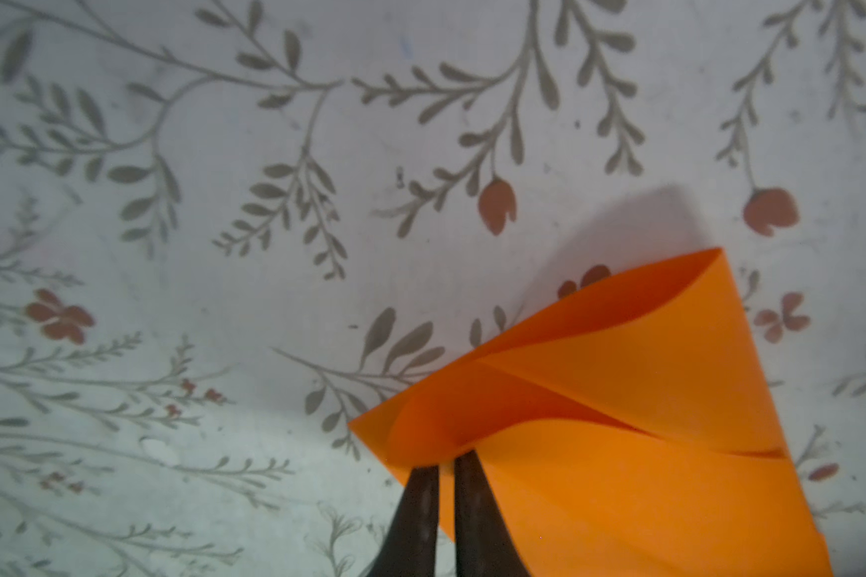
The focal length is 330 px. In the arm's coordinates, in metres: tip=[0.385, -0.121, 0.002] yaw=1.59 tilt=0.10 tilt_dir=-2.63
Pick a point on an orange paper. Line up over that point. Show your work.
Orange paper: at (612, 410)
Spot straight below the gripper: (446, 460)
Error right in the image ~ 0.042 m
Error up in the image ~ 0.021 m
Image right, in the arm's axes = (cos(yaw), sin(yaw)) = (cos(1.59), sin(1.59)) = (-0.019, 1.000)
Image up, in the arm's axes = (-sin(yaw), cos(yaw)) = (-1.000, -0.019)
Move = error right * image right + error up * image up = 0.042 * (-0.019, 1.000) + 0.021 * (-1.000, -0.019) = (-0.022, 0.042) m
New position = tip + move = (0.385, -0.121) + (-0.022, 0.042) = (0.363, -0.079) m
Distance to move = sqrt((-0.022)**2 + 0.042**2) = 0.047 m
Lined up to begin with (within 0.02 m)? 0.047 >= 0.02, so no
